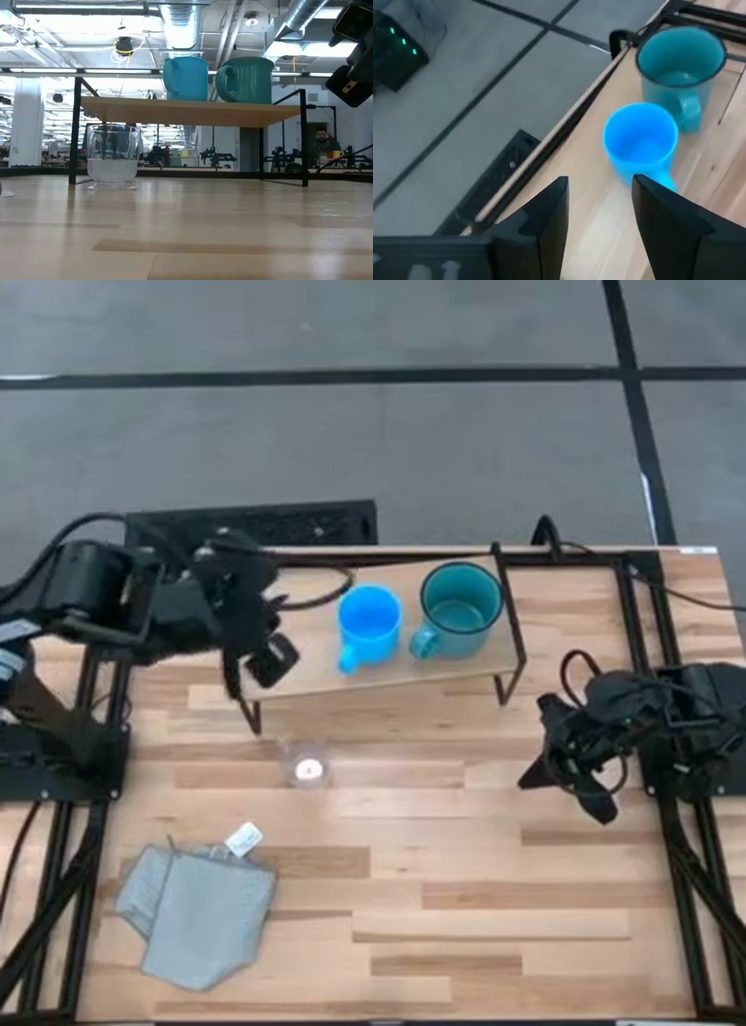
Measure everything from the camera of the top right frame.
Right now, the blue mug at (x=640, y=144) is 29.0 cm from the gripper tips.
